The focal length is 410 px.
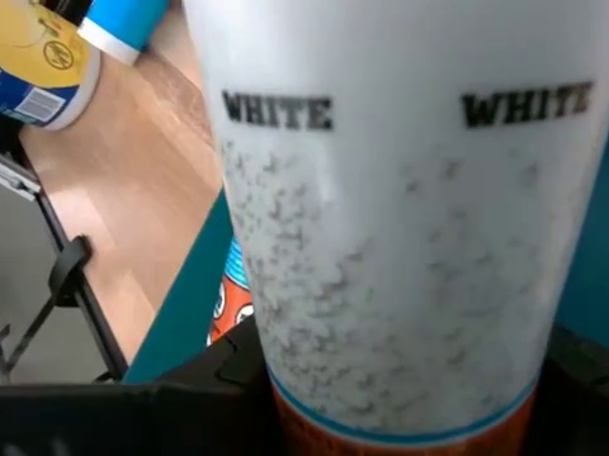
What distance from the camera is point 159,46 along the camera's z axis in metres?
0.376

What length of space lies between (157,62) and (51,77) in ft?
0.333

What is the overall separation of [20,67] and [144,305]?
9.35 inches

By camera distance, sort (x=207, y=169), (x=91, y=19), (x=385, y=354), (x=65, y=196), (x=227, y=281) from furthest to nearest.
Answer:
(x=65, y=196) → (x=91, y=19) → (x=207, y=169) → (x=227, y=281) → (x=385, y=354)

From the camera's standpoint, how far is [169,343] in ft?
0.665

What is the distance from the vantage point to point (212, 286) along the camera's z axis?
0.637 ft

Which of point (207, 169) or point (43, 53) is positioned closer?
point (207, 169)

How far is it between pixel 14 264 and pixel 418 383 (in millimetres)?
2763

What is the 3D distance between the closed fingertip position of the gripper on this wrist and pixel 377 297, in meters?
0.063

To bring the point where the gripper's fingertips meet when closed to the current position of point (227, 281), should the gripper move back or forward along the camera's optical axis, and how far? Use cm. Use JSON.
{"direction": "forward", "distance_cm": 5.7}

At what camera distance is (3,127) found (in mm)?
484

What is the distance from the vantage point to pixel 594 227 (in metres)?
0.155

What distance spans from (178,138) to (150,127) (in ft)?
0.136

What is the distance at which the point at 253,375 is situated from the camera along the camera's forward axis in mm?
62

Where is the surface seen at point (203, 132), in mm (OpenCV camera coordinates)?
(-74, -71, 316)

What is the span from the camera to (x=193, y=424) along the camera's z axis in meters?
0.044

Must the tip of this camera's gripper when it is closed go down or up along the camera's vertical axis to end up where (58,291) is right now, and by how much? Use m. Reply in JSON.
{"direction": "down", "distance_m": 0.036}

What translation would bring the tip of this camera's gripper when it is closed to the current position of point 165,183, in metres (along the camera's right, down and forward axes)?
(-0.127, -0.054, 0.222)

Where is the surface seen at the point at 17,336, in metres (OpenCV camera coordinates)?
(-1.406, 0.535, 2.166)

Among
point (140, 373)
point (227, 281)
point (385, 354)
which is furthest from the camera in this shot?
point (140, 373)

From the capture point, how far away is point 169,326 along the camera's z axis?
20.0 centimetres

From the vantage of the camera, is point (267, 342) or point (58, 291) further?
point (58, 291)

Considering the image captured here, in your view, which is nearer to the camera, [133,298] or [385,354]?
[385,354]

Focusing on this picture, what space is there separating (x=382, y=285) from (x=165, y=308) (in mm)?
171

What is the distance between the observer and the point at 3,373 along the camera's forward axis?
2.160 meters

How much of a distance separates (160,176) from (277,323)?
303mm

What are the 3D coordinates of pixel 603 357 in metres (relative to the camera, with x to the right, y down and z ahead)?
(0.048, 0.021, 0.061)
